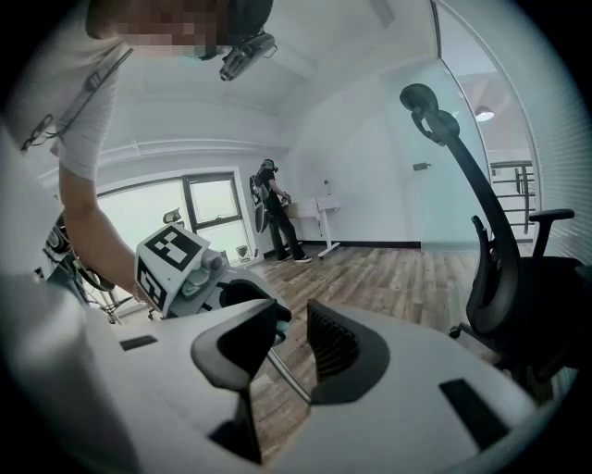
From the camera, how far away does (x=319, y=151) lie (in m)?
2.160

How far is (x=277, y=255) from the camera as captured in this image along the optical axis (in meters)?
2.395

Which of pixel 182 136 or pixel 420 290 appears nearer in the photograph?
pixel 420 290

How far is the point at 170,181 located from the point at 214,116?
1.383 metres

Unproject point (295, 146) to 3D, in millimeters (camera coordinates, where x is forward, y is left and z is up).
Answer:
(2494, 15, 1710)

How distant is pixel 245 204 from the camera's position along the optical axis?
2.413 metres

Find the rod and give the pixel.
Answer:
[284,371]

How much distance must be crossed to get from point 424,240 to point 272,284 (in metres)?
1.992

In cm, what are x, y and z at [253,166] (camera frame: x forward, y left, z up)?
(249.7, 82.4, 130.7)

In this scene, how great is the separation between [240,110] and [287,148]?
1256 millimetres

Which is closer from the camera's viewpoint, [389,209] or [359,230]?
[389,209]

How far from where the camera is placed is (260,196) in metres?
2.013

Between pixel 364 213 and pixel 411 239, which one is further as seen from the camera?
pixel 364 213

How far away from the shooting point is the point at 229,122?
2030 millimetres

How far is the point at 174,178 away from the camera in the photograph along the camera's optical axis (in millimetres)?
1804

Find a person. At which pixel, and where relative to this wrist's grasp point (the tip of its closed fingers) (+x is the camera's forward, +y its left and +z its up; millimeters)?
[275,225], offset (2221, 349, 188)

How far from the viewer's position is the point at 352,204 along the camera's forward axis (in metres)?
2.039

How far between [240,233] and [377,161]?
8.652 feet

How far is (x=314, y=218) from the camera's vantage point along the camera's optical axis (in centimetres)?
268.1
